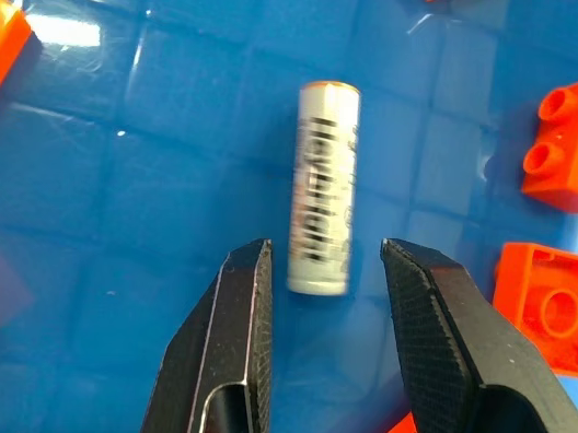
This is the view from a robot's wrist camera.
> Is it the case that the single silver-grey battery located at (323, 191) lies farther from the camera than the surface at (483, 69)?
no
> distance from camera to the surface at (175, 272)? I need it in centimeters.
10.6 cm
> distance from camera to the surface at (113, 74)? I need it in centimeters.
10.5 cm
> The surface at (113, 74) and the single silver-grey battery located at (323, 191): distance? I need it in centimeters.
6.0 cm
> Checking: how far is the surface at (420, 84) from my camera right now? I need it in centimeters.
13.0 cm
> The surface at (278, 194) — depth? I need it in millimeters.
114 mm
